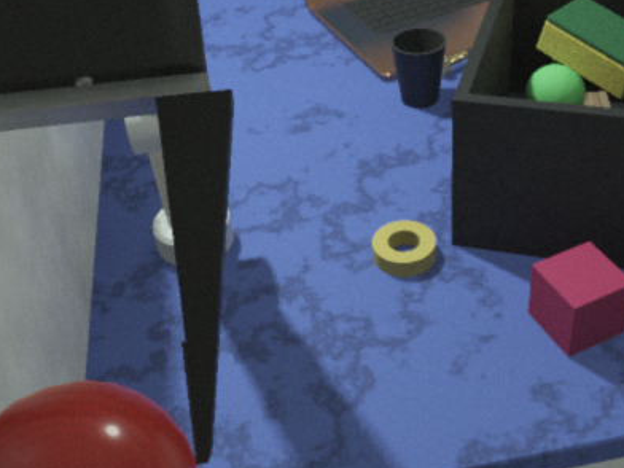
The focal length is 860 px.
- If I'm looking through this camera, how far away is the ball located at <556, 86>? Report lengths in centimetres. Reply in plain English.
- Roughly 84.7 cm.
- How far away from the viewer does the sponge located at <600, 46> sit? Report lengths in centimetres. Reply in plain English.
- About 82.3 cm.
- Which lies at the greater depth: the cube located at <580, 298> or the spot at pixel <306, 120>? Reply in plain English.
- The spot at pixel <306, 120>, it's more distant.
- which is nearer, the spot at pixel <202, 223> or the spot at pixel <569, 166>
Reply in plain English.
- It looks like the spot at pixel <202, 223> is nearer.
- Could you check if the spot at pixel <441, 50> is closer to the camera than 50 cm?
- no
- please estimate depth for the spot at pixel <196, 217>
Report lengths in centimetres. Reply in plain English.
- Looks like 26.9 cm.
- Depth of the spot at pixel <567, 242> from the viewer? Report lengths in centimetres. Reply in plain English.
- 80.3 cm, roughly.
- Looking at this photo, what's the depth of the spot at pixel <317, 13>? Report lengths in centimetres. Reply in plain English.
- Its depth is about 123.4 cm.
